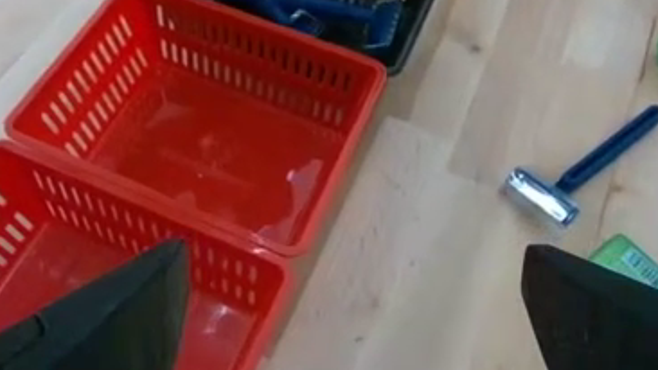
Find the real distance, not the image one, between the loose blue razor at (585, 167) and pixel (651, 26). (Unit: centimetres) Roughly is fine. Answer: 14 centimetres
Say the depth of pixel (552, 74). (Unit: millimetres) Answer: 370 millimetres
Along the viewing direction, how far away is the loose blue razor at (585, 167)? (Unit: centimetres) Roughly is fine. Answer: 33 centimetres
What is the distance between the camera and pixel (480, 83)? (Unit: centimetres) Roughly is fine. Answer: 36 centimetres
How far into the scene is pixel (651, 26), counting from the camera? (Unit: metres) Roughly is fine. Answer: 0.40 metres
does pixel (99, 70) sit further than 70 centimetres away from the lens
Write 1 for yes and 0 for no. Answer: 0
